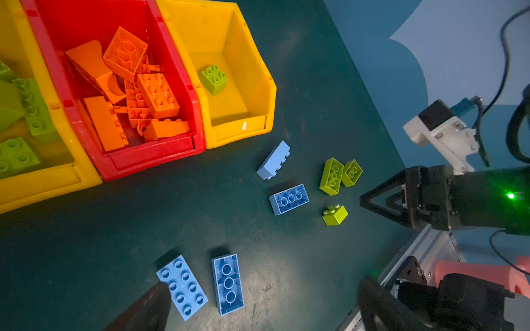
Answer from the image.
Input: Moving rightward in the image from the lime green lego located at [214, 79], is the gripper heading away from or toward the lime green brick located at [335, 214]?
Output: Toward
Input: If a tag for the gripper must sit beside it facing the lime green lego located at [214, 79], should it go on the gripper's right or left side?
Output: Left
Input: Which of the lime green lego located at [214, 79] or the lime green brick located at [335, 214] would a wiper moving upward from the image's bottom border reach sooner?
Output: The lime green brick
